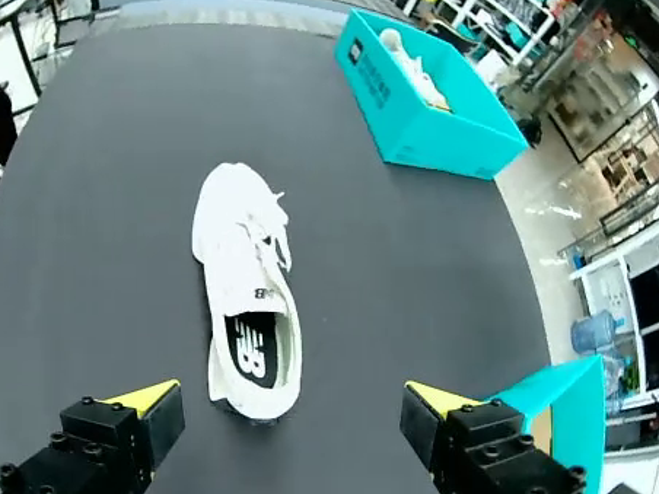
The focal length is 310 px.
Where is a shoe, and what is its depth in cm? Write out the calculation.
Pixel: (239, 222)
Opposite edges: (208, 296), (288, 287)
Apparent span = √((288 − 208)² + (296 − 287)²) = 81 px
Real span ≈ 7.2 cm
Distance = focal length × real span / apparent span = 310 × 7.2 / 81 = 27.6 cm
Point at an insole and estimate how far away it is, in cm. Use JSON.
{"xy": [250, 331], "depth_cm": 30.5}
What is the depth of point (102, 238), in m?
0.330
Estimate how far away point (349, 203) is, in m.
0.435
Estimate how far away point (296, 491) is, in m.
0.286
